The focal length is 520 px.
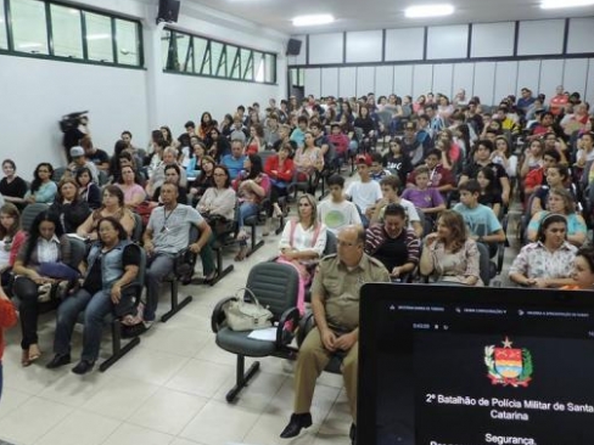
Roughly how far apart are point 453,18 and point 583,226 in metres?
10.3

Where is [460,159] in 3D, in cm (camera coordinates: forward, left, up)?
(786, -245, 94)

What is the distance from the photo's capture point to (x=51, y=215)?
4.27 m

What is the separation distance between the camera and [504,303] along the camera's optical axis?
0.65 m

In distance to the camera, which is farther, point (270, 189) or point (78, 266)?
point (270, 189)

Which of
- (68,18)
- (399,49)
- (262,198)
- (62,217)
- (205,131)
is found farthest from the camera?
(399,49)

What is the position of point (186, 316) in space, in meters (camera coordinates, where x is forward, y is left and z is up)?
(4.70, 1.01, -0.86)

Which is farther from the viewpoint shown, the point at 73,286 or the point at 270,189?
the point at 270,189

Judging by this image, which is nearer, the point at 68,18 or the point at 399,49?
the point at 68,18

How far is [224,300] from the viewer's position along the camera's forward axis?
3.57 metres

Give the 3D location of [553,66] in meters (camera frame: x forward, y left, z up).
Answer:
(13.83, -6.72, 4.10)

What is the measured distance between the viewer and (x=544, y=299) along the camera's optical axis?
0.64 m

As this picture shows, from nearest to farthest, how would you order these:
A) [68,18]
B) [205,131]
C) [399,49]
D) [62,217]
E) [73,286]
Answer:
[73,286] → [62,217] → [68,18] → [205,131] → [399,49]

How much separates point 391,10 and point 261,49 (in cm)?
414

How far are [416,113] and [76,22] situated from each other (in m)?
7.37

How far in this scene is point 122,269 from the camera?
157 inches

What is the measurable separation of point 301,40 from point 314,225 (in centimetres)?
1259

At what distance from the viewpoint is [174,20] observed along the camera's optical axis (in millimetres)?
9793

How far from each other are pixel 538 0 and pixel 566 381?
1232 cm

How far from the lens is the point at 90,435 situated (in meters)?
3.00

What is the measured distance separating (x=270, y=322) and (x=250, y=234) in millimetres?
3434

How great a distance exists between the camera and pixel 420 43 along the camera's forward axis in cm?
1485

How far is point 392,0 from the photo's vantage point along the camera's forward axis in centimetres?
1061
